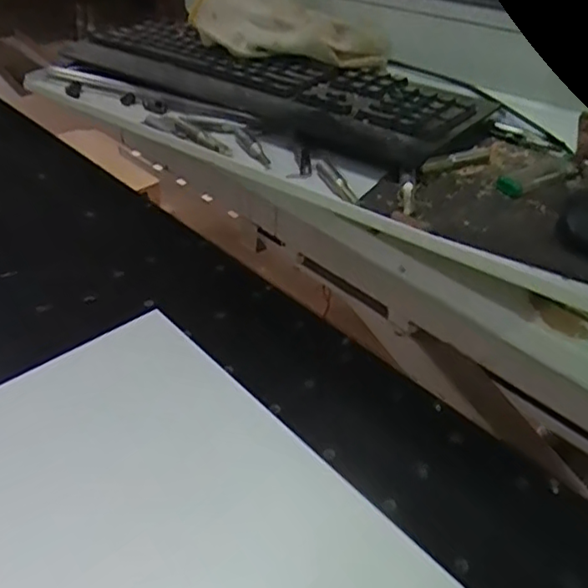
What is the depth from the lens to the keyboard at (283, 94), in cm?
60.2
